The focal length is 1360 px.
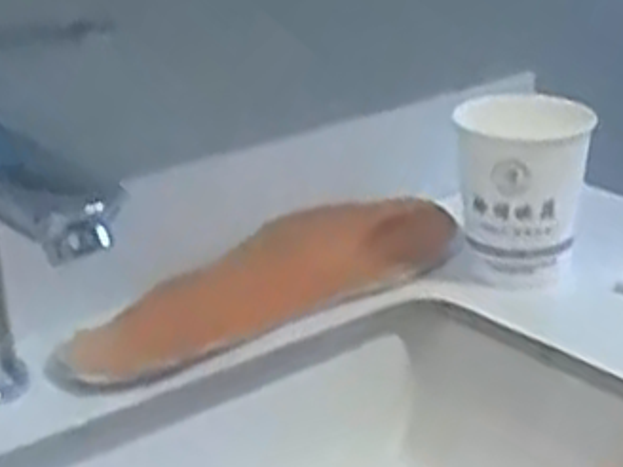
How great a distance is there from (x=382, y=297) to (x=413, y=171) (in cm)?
12.7

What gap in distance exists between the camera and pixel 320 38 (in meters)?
0.878

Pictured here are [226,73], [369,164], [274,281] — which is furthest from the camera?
[226,73]

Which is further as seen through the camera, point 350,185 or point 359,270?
point 350,185

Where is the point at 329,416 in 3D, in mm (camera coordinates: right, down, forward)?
(9, 91, 673)

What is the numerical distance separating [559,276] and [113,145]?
0.393 metres

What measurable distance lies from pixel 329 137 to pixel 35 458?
0.953 feet

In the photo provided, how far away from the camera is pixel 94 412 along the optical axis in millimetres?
597

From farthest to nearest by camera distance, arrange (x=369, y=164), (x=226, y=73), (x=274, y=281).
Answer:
(x=226, y=73), (x=369, y=164), (x=274, y=281)

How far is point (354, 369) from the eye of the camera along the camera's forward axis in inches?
27.23

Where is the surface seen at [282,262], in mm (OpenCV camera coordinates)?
(-15, 15, 712)

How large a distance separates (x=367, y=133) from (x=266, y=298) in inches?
5.16

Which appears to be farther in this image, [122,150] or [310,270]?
[122,150]

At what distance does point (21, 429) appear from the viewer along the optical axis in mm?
586

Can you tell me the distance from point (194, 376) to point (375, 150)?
208 mm

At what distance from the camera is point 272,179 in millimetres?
816

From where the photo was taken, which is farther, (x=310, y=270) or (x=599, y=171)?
(x=599, y=171)

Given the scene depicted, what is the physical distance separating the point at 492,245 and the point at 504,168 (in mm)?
46

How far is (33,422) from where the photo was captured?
1.933ft

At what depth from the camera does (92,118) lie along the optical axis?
96.3 cm

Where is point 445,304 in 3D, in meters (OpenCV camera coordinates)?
(0.068, 0.036, 0.690)

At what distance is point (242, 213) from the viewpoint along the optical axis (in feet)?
2.729

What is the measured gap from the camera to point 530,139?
0.666 m
